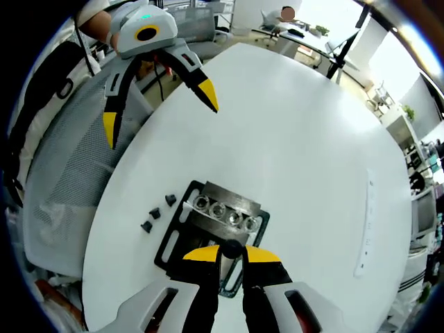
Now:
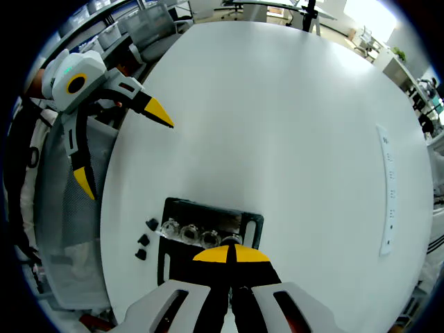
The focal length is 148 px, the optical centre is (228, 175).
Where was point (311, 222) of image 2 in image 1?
[304, 227]
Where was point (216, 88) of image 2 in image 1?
[250, 106]
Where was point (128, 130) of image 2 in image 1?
[164, 113]
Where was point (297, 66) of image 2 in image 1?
[314, 107]
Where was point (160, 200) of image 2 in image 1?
[184, 181]
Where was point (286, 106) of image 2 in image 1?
[300, 136]
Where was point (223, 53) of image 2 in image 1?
[259, 78]
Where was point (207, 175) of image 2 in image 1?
[232, 170]
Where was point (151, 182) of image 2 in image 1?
[179, 163]
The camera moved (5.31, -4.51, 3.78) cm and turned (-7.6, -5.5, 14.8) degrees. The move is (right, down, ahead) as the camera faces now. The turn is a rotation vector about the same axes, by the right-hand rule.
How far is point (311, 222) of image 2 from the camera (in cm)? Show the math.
Match in image 1: (304, 227)
Lens distortion: too large to triangulate
Depth by eye ≈ 18.1 cm
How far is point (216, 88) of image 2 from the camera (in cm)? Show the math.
Match in image 1: (250, 106)
Lens distortion: too large to triangulate
Depth by eye ≈ 24.0 cm
